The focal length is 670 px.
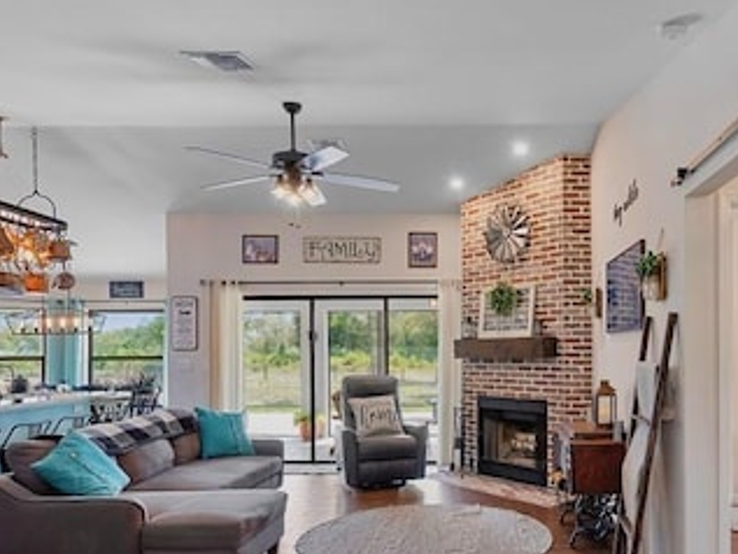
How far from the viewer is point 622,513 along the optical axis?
3.70 m

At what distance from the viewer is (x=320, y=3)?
9.89 ft

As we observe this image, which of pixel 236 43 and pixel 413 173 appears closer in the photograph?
pixel 236 43

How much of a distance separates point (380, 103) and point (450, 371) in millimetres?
3811

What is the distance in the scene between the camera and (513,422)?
247 inches

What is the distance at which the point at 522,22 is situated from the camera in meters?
3.06

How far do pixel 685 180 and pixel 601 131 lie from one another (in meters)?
2.15

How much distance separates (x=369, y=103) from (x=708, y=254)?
2.23m

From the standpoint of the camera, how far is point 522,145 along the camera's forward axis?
18.6 feet

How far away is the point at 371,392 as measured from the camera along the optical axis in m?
6.75

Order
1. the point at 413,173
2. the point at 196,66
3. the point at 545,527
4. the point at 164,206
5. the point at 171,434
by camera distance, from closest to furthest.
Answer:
the point at 196,66 → the point at 545,527 → the point at 171,434 → the point at 413,173 → the point at 164,206

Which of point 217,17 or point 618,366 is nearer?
point 217,17

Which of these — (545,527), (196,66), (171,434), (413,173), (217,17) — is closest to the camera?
(217,17)

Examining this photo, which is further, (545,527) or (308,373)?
(308,373)

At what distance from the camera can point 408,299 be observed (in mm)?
7865

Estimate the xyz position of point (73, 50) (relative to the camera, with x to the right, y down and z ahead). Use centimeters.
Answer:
(-137, -106, 367)

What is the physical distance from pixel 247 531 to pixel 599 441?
2129 millimetres

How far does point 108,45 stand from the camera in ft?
11.8

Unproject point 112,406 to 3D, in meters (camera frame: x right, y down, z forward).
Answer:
(-3.01, 1.61, 8.55)

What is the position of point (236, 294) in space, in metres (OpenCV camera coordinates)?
(-1.45, 0.24, 8.03)

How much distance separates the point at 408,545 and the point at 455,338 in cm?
339

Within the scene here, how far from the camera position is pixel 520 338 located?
603 cm

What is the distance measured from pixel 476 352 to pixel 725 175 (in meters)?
4.05
